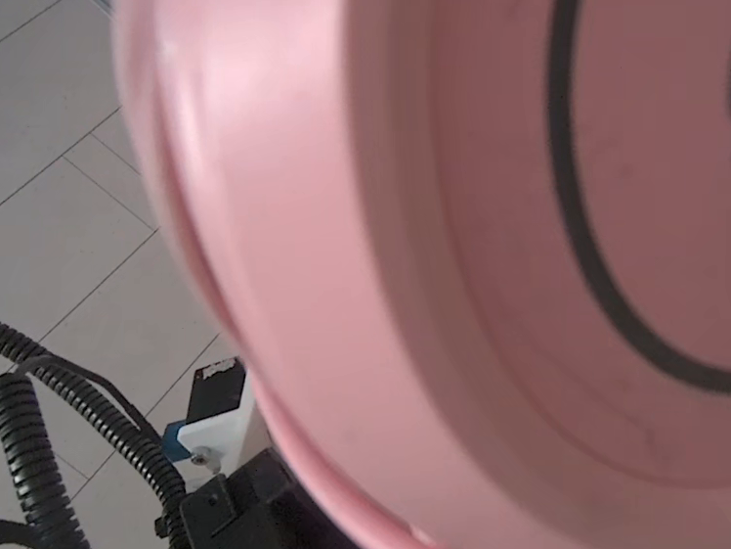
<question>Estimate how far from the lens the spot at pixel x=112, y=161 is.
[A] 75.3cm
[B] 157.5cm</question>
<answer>A</answer>
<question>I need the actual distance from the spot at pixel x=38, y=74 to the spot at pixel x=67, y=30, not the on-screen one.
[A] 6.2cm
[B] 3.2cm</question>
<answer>A</answer>
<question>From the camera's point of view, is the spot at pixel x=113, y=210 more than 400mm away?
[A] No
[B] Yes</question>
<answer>B</answer>
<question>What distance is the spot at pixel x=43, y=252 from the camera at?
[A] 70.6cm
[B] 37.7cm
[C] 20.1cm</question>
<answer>A</answer>
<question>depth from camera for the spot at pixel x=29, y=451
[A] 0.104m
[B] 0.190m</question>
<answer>B</answer>
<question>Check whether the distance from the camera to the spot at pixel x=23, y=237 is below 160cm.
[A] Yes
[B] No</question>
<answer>A</answer>
